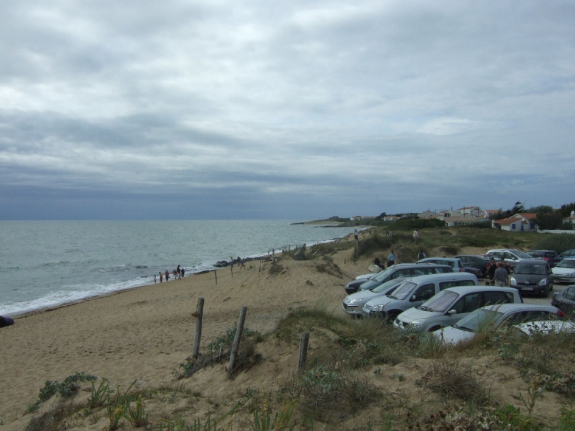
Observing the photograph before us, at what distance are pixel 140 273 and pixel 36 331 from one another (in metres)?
27.8

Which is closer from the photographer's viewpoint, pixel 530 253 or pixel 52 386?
pixel 52 386

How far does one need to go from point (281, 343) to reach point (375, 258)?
77.5 ft

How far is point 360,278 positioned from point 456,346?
12578mm

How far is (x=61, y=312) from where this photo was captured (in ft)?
86.3

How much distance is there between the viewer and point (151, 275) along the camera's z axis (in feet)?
154

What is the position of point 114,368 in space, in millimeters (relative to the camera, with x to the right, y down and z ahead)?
(-4730, 4200, 12064)

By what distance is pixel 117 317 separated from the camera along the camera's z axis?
22485mm

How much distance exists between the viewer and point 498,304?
994 centimetres

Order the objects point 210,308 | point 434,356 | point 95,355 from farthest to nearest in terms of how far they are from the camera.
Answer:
1. point 210,308
2. point 95,355
3. point 434,356

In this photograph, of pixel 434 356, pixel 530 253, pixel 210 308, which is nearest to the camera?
pixel 434 356

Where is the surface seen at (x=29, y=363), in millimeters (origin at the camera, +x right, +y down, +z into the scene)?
(-8441, 4841, 14416)

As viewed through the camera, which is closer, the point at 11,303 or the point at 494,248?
the point at 11,303

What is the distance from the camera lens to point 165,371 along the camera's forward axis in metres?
10.8

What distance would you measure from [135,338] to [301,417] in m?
13.3

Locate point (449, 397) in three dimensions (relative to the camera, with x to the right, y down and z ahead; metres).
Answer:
(1.89, 2.12, 5.13)

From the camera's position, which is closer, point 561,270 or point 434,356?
point 434,356

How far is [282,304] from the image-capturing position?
19470 mm

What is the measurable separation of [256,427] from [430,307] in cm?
737

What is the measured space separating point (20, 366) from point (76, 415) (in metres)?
9.86

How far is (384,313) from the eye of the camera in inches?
474

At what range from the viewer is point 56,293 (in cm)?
3562

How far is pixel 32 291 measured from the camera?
121ft
